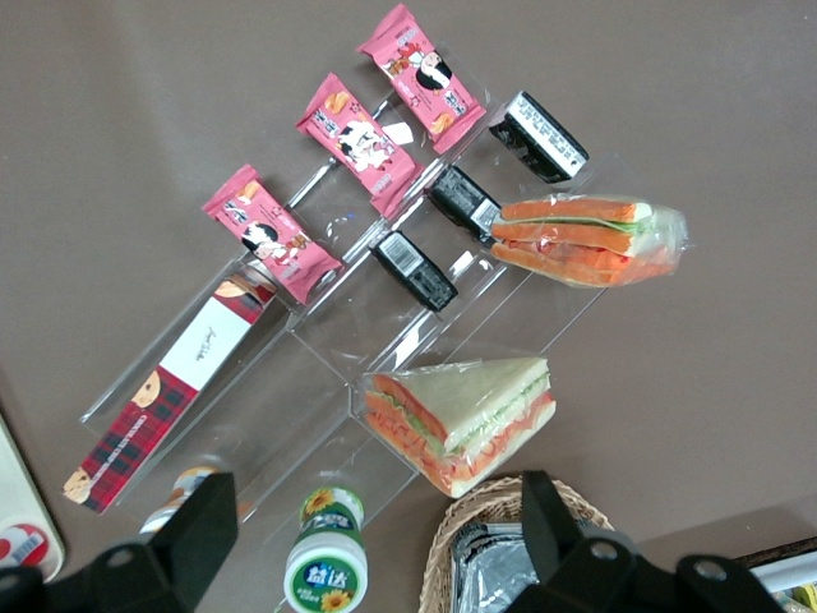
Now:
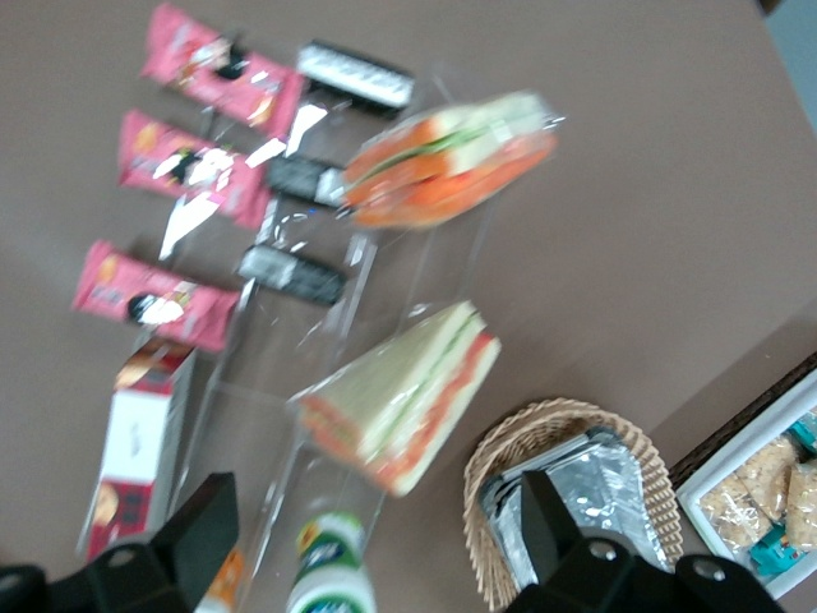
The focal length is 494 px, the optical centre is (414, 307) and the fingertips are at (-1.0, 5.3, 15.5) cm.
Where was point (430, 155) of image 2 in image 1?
[612, 232]
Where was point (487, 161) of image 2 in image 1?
[642, 255]
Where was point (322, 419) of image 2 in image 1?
[393, 403]
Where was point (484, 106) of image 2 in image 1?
[658, 211]
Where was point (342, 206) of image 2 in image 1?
[487, 233]
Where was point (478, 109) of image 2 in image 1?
[655, 211]
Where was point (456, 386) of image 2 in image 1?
[518, 426]
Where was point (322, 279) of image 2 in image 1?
[437, 285]
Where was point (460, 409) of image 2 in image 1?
[514, 448]
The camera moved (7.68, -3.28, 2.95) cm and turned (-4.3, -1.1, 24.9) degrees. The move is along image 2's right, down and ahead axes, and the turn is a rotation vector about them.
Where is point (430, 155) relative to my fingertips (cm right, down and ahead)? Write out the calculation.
Same point in image 1: (612, 232)
Lens distortion: small
Without the rotation = (612, 232) rotated by (4.3, 1.1, -24.9) degrees = (567, 113)
Parallax in x = 567 - 430 = 137 px
Pixels from centre = 567 - 414 = 153 px
Depth = (focal length * move right - pixels from centre * move ahead) / parallax = (494 * 7.68 - 153 * 2.95) / 137 = (3793.92 - 451.35) / 137 = 3342.57 / 137 = 24.4 cm
Right of the camera = (x - centre x) * depth / focal length = (430 - 414) * 24.4 / 494 = 0.8 cm
Down from the camera = (y - centre y) * depth / focal length = (155 - 307) * 24.4 / 494 = -7.5 cm
From the fingertips = (right, down, depth) - fingertips = (0.8, -7.5, 24.4) - (-1.0, 5.3, 15.5) = (1.8, -12.8, 8.9) cm
Between the fingers? no
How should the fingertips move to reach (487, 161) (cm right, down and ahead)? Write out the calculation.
Same point in image 1: (642, 255)
Lens distortion: small
Without the rotation = (642, 255) rotated by (4.3, 1.1, -24.9) degrees = (605, 121)
Parallax in x = 605 - 487 = 118 px
Pixels from centre = 605 - 414 = 191 px
Depth = (focal length * move right - pixels from centre * move ahead) / parallax = (494 * 7.68 - 191 * 2.95) / 118 = (3793.92 - 563.45) / 118 = 3230.47 / 118 = 27.4 cm
Right of the camera = (x - centre x) * depth / focal length = (487 - 414) * 27.4 / 494 = 4.0 cm
Down from the camera = (y - centre y) * depth / focal length = (161 - 307) * 27.4 / 494 = -8.1 cm
From the fingertips = (right, down, depth) - fingertips = (4.0, -8.1, 27.4) - (-1.0, 5.3, 15.5) = (5.0, -13.4, 11.9) cm
Between the fingers? no
